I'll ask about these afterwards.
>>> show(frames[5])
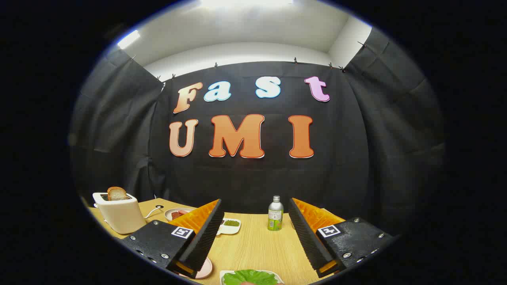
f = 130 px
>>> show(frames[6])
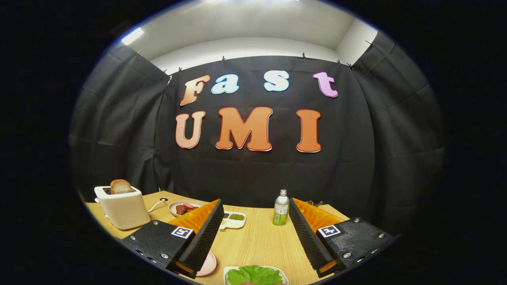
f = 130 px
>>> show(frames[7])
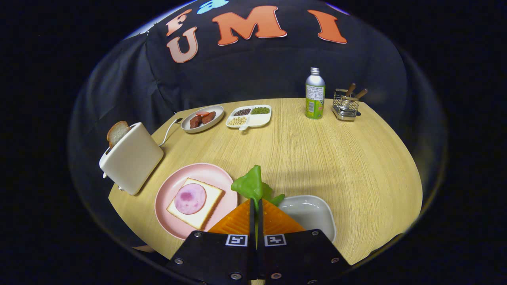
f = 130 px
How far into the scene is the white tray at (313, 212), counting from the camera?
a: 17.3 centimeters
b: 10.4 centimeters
a: 17.3 centimeters
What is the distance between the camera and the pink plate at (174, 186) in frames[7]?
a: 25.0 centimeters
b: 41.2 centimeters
a: 25.0 centimeters
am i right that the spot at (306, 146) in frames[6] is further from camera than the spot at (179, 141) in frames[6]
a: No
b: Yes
a: No
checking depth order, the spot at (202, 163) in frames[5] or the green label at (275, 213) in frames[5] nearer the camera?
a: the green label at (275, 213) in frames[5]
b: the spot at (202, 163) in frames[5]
a: the green label at (275, 213) in frames[5]
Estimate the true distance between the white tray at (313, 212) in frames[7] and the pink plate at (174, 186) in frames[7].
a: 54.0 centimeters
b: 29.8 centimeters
b: 29.8 centimeters
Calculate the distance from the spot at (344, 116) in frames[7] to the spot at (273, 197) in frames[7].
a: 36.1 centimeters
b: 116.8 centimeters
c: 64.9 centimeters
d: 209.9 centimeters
a: 36.1 centimeters
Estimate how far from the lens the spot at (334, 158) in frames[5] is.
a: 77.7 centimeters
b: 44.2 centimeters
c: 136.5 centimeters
a: 77.7 centimeters
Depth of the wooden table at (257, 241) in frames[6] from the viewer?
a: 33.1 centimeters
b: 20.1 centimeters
a: 33.1 centimeters
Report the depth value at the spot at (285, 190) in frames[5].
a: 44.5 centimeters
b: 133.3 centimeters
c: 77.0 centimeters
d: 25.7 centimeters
c: 77.0 centimeters
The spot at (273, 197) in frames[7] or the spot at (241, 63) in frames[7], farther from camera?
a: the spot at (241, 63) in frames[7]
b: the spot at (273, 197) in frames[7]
a: the spot at (241, 63) in frames[7]
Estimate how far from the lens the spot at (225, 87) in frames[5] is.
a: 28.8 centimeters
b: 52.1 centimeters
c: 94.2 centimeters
c: 94.2 centimeters
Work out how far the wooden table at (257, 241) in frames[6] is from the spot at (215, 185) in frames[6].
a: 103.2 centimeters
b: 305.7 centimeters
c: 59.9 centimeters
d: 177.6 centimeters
c: 59.9 centimeters
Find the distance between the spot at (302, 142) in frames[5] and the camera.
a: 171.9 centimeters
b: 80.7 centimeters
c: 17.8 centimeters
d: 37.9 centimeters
b: 80.7 centimeters
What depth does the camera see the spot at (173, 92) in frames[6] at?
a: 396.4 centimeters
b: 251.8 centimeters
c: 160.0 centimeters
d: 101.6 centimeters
d: 101.6 centimeters
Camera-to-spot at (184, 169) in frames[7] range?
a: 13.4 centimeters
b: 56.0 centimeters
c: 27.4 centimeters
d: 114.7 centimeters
c: 27.4 centimeters
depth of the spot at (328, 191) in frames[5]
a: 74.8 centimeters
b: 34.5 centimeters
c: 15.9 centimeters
a: 74.8 centimeters
